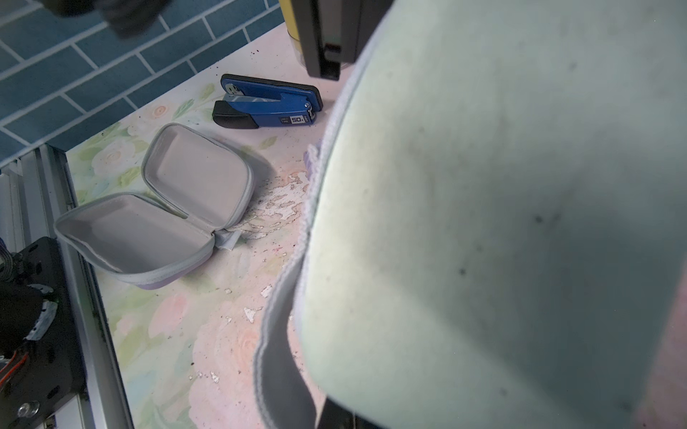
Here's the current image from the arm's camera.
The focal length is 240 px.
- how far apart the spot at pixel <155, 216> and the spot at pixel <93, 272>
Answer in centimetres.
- The Euclidean distance from the spot at pixel <155, 216> to the spot at pixel <93, 272> measures 8.8 cm.
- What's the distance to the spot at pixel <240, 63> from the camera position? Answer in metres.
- Seen from the camera, the spot at pixel <240, 63> lies at a depth of 0.438 m.
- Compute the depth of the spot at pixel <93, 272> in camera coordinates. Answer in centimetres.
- From where the picture was taken, the spot at pixel <93, 272> is about 28.3 cm away.
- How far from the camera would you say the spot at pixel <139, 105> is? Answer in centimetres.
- In camera coordinates, the spot at pixel <139, 105> has a depth of 45.5 cm.
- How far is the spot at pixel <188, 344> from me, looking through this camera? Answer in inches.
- From the viewpoint of this photo, the spot at pixel <188, 344> is 9.1 in away.
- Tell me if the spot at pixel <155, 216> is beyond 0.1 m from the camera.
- Yes
